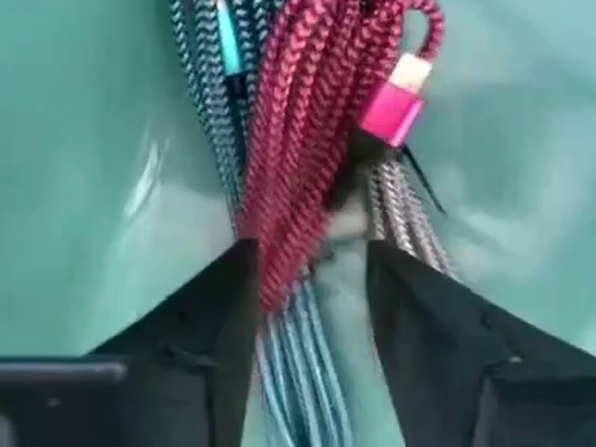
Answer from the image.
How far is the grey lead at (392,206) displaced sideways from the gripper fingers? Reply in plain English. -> For the grey lead at (392,206): 1.9 cm right.
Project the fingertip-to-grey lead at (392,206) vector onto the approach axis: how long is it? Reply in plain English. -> 0.9 cm ahead.
